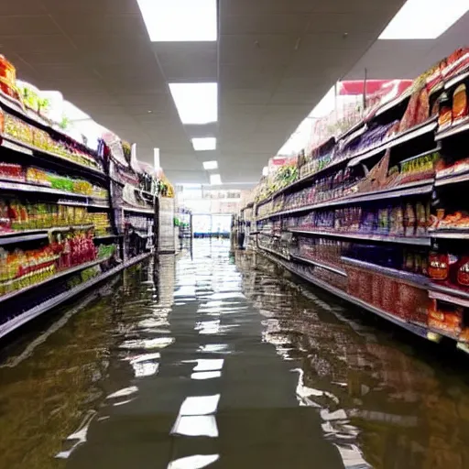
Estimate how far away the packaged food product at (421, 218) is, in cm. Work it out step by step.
Edge pixels: (421, 201), (421, 235)
Actual size: about 24.4 cm
Apparent size = 235 - 201 = 34 px
Focal length: about 410 px
Depth = focal length * actual size / apparent size = 410 * 24.4 / 34 = 294.2 cm
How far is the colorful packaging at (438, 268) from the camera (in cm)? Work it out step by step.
Edge pixels: (438, 252), (438, 280)
Actual size: about 17.0 cm
Apparent size = 280 - 252 = 28 px
Depth = focal length * actual size / apparent size = 410 * 17.0 / 28 = 248.9 cm
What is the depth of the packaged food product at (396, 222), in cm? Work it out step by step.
Edge pixels: (398, 206), (398, 235)
Actual size: about 23.1 cm
Apparent size = 235 - 206 = 29 px
Depth = focal length * actual size / apparent size = 410 * 23.1 / 29 = 326.6 cm
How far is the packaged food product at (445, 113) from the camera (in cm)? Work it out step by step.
Edge pixels: (444, 91), (444, 128)
Actual size: about 22.4 cm
Apparent size = 128 - 91 = 37 px
Depth = focal length * actual size / apparent size = 410 * 22.4 / 37 = 248.2 cm
